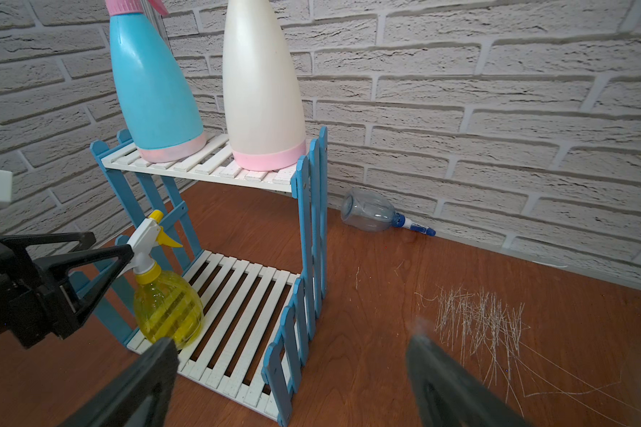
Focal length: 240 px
The gap between the jaw tips and the shelf rack near (211, 165) is about 0.234 meters.
Lining the jaws up with the light-blue container near (153, 92) requires a translation of 0.155 meters left and 0.079 meters up.
The horizontal offset in the image from the tool tip to the cream teardrop bottle near (264, 110) is 0.031 meters left.
The vertical component of the cream teardrop bottle near (264, 110)'s offset from the gripper axis, in the wrist image, is 0.065 meters up.
The distance between the lens and the yellow bottle near (167, 306) is 0.355 meters.
Measured along the approach axis, the fingertips are short of the light-blue container near (153, 92) by 0.227 meters.
The cream teardrop bottle near (264, 110) sits 0.233 meters from the camera.
